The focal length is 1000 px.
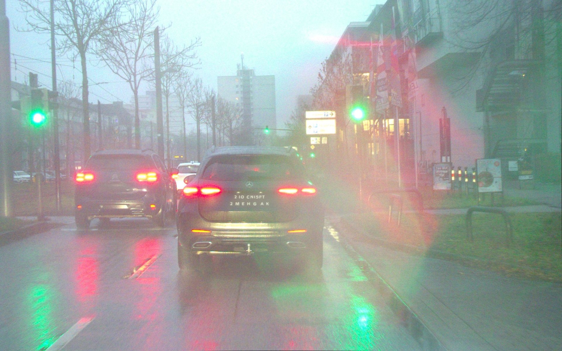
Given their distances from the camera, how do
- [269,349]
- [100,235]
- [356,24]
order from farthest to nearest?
[356,24] > [100,235] > [269,349]

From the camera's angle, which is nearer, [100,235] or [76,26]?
[100,235]

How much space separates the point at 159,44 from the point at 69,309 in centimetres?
3925

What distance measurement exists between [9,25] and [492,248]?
12.5m

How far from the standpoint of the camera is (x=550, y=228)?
651 inches

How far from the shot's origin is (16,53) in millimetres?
21509

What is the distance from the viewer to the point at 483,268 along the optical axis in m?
12.4

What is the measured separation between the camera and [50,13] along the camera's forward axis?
33202mm

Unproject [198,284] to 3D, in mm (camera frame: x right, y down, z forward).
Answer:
(-945, 1310, 11731)

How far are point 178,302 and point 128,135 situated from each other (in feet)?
28.0

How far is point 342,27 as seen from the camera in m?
66.2

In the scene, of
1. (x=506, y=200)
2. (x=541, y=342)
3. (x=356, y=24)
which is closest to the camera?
(x=541, y=342)

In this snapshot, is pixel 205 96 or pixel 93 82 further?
pixel 93 82

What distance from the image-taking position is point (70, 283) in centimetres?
1158

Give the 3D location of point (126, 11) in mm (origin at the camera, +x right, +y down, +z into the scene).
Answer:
(-5078, -5301, 33271)

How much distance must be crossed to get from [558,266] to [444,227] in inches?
248

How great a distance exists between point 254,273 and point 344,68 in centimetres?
5539

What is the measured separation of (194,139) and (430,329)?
14.1ft

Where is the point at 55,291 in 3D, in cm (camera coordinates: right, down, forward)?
(-250, 133, 1124)

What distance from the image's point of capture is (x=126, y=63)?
1809 inches

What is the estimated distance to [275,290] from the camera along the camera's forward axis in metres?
11.8

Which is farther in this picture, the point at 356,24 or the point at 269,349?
the point at 356,24

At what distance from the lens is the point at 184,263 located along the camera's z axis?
466 inches
